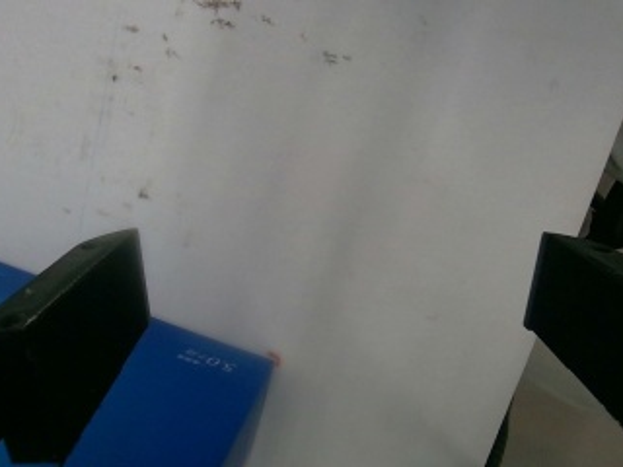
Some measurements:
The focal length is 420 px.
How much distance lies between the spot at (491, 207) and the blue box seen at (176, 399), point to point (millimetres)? Close to 199 mm.
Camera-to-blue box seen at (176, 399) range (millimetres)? The blue box seen at (176, 399) sits about 206 mm away.
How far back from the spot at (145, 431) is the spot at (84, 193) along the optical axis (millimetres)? That's about 92 mm.
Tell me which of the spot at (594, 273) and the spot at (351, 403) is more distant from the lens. The spot at (351, 403) is farther.
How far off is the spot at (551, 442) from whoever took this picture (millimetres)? I'd estimate 810 mm.
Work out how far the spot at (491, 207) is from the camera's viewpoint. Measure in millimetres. Close to 245 mm.
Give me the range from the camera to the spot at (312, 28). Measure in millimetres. Its depth is about 244 mm.
